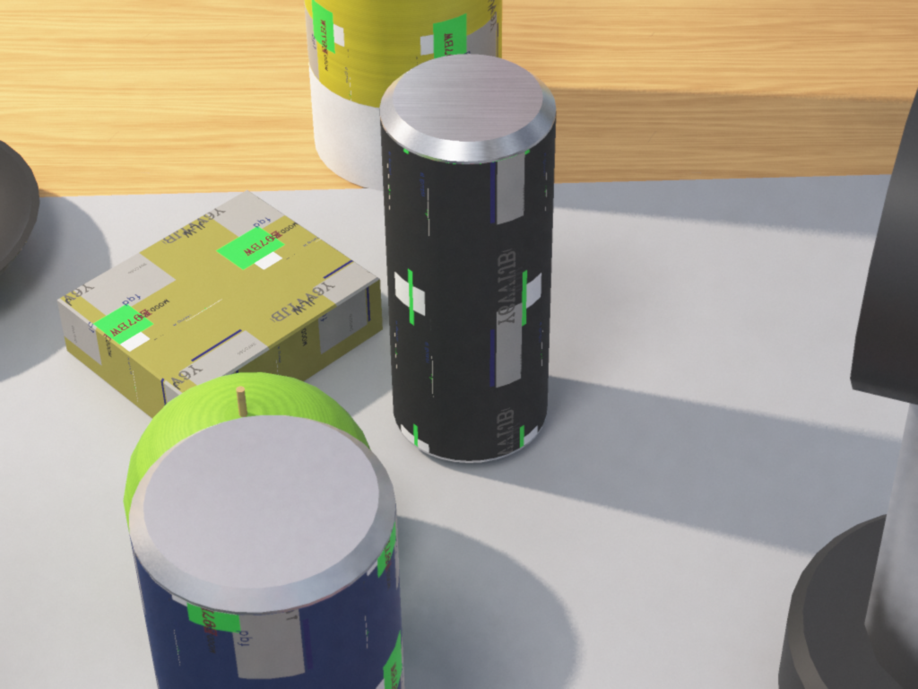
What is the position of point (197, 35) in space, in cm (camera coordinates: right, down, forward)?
(-11.4, -13.4, 85.2)

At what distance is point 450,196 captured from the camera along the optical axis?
1.896 feet

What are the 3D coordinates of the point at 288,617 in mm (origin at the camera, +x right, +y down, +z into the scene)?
(-40, 65, 464)

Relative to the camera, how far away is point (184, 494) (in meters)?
0.483

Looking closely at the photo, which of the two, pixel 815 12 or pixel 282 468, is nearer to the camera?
pixel 282 468

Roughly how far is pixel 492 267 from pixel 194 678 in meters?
0.172

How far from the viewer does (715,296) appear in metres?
0.721

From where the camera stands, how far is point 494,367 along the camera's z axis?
626 millimetres

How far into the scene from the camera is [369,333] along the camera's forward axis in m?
0.703

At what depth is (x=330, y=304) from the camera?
680 mm

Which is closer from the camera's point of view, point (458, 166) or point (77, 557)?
point (458, 166)

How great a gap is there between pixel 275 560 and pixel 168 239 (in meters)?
0.263

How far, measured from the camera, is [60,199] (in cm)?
76.7

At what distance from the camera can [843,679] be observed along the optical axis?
548mm

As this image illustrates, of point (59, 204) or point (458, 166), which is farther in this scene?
point (59, 204)

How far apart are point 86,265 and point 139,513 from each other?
0.274 m

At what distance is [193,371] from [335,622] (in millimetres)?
202
